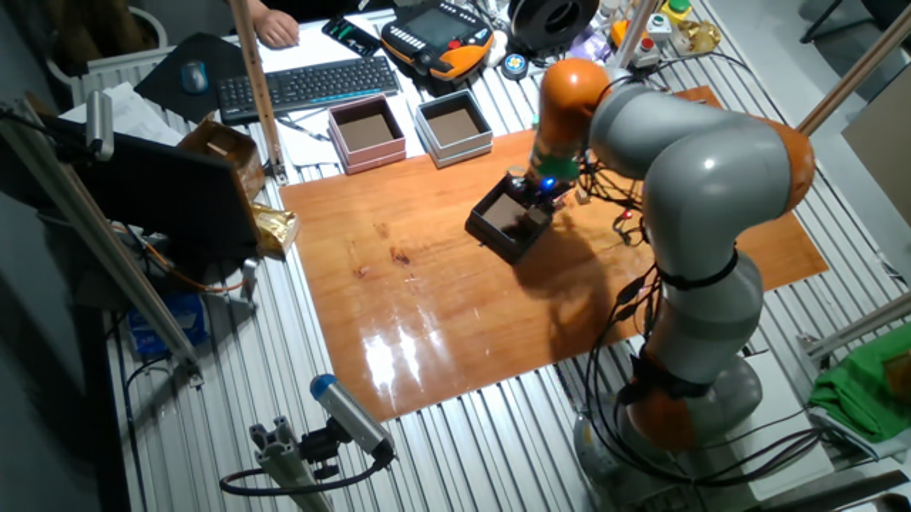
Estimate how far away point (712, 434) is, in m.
0.95
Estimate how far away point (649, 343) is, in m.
0.96
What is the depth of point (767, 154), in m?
0.75
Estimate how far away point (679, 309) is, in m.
0.88
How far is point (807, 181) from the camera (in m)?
0.78
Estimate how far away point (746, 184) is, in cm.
74.7
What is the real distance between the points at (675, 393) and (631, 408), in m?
0.08
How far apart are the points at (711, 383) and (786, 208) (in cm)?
27.2
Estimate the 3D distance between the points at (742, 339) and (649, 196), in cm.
25.6
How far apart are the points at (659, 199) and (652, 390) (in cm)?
31.4
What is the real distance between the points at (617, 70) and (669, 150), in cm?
37.6
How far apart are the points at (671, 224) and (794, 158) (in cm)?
16.1
